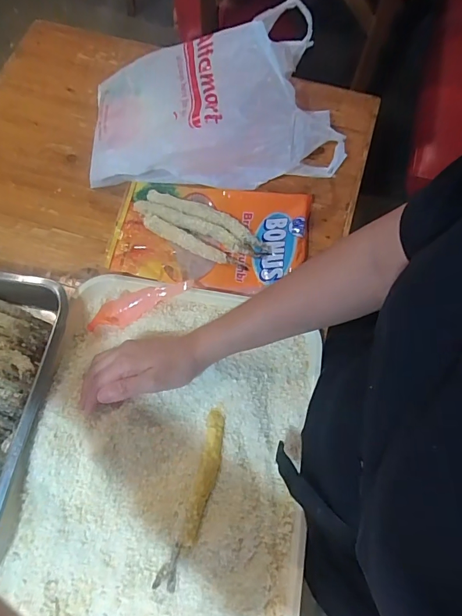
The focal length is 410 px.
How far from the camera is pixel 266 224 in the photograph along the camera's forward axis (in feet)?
1.805

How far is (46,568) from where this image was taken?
40.1 centimetres

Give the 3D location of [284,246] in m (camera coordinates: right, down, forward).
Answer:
(0.069, -0.081, 0.528)

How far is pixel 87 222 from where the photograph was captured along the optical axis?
55.7 centimetres

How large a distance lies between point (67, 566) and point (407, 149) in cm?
196.9

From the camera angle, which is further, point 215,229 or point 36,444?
point 215,229

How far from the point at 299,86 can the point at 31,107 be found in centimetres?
42.4

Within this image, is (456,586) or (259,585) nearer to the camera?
(456,586)

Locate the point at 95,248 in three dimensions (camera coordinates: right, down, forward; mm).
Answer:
(-182, -81, 538)

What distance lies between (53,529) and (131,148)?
1.478 feet

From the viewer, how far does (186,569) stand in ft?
1.318

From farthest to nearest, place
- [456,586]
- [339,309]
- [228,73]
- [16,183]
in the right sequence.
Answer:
[16,183], [228,73], [339,309], [456,586]

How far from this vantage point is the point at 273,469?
0.445 metres

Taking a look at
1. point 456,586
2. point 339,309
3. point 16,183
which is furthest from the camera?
point 16,183

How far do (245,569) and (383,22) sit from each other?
115.2cm

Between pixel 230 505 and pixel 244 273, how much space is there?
269mm

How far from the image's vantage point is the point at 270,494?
436 millimetres

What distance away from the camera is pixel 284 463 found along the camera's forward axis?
396 millimetres

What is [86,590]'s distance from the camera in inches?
15.91

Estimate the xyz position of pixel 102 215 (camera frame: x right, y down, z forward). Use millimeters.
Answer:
(-180, -131, 562)

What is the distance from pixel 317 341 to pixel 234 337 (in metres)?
0.112

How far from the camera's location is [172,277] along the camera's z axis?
1.663 feet

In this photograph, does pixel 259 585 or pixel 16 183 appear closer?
pixel 259 585
